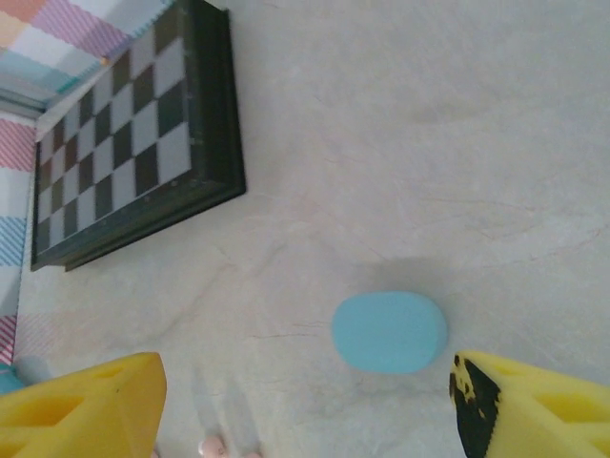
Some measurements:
Input: Who's closer to the camera, the spot at pixel (151, 322) or the spot at pixel (580, 106)?
Output: spot at pixel (580, 106)
Input: Which one is farther, camera-wise: the spot at pixel (593, 220) or the spot at pixel (232, 371)?
Output: spot at pixel (232, 371)
Input: In three-dimensional space, how far apart are the blue case seen at (389, 331) and the spot at pixel (232, 371)? In centimeters, please. Roughly is fine. Just the number.
Output: 15
Input: Between the spot at pixel (161, 405) and the spot at pixel (151, 322), what's the distance? In centimeters, please. Roughly is fine. Just the number.
Output: 30
Input: Give the depth of the blue case seen at (389, 331) relative to the camera. In centimeters, please. Roughly is fine. Just the number.
Output: 19
Input: Could you estimate how far the spot at pixel (125, 385) is from the camera? In centimeters, please. Roughly is fine. Just the number.
Output: 7
Input: closer one? the spot at pixel (161, 405) / the spot at pixel (567, 208)
Output: spot at pixel (161, 405)
Input: What distance is there between the spot at pixel (567, 208) and the spot at pixel (580, 106)? In centimeters, please. Roughly is fine. Just the number.
Output: 5
